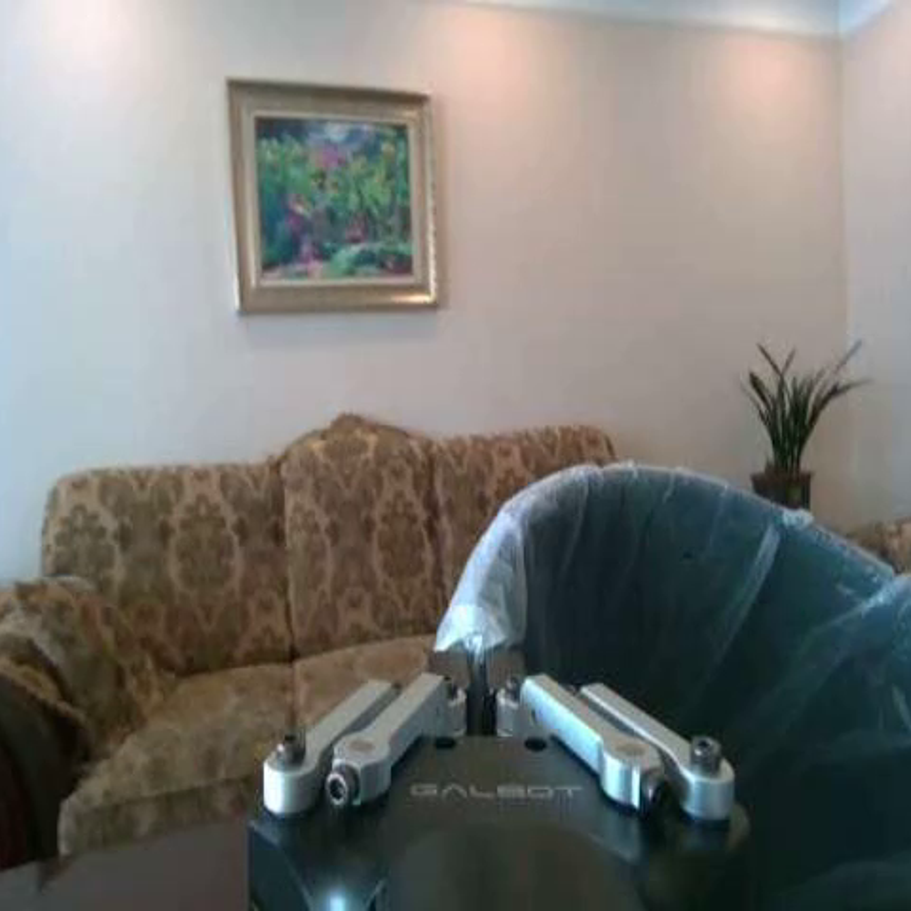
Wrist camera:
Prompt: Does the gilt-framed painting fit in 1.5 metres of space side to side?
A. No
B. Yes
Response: B.

